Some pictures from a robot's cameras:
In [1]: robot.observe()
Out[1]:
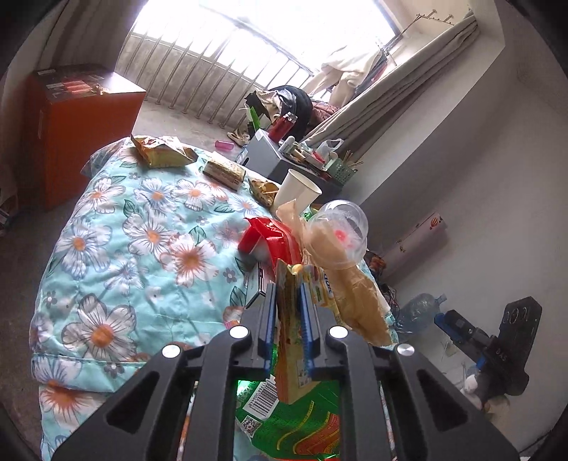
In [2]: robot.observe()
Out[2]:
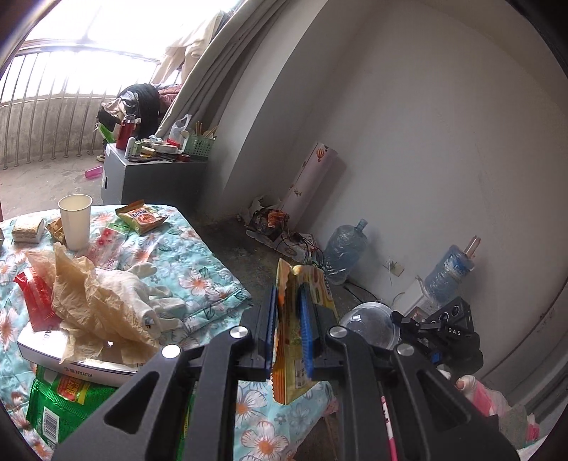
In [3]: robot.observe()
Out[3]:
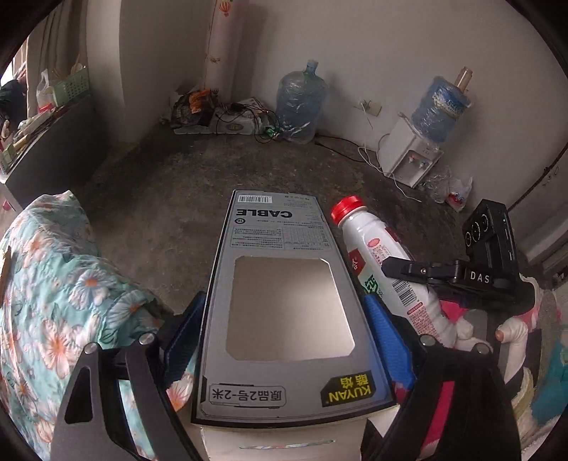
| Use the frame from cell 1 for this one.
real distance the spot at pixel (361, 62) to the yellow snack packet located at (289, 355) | 2.15 m |
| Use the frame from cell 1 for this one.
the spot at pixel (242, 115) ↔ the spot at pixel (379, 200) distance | 1.60 m |
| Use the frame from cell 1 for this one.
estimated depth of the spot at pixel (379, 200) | 1.45 m |
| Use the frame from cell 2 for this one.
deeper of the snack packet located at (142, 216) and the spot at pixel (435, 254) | the spot at pixel (435, 254) |
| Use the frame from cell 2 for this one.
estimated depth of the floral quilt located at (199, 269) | 0.40 m |
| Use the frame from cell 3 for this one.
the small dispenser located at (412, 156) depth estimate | 1.09 m |
